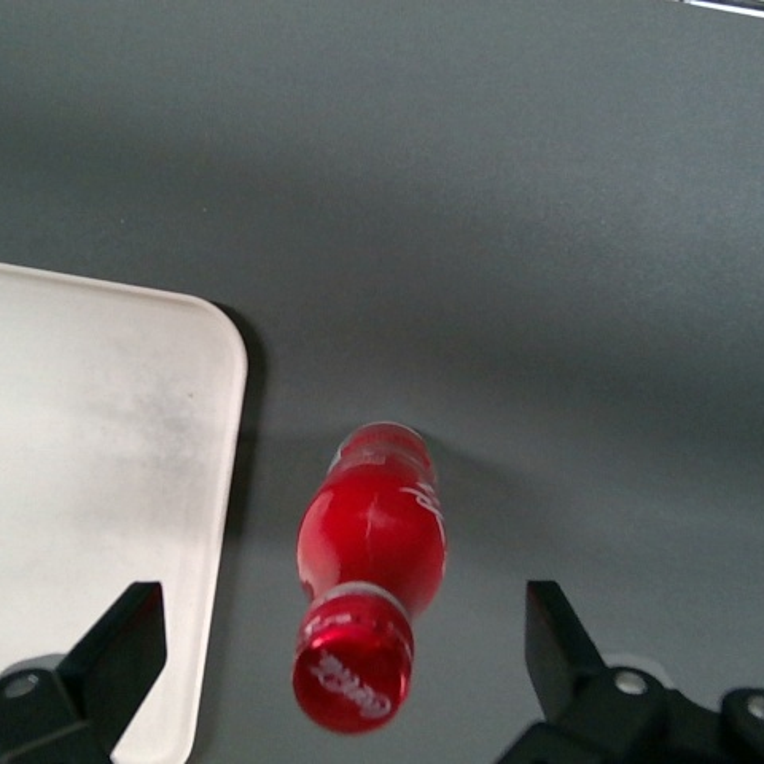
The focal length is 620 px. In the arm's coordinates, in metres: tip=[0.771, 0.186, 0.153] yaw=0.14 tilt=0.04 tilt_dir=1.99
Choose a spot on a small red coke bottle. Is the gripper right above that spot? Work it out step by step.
Small red coke bottle: at (371, 534)
Spot straight below the gripper: (338, 593)
Offset right in the image ≈ 0.008 m
Offset up in the image ≈ 0.006 m
Image right, in the arm's axes = (cos(yaw), sin(yaw)) = (cos(0.14), sin(0.14)) = (0.990, 0.140)
Image up, in the arm's axes = (-sin(yaw), cos(yaw)) = (-0.140, 0.990)
Move = offset right × image right + offset up × image up = 0.008 × (0.990, 0.140) + 0.006 × (-0.140, 0.990) = (0.007, 0.007) m
Goal = tip + move = (0.771, 0.186) + (0.007, 0.007) = (0.778, 0.193) m
Length of the move = √(0.007² + 0.007²) = 0.010 m
Lined up (within 0.02 m)? 0.010 < 0.02, so yes
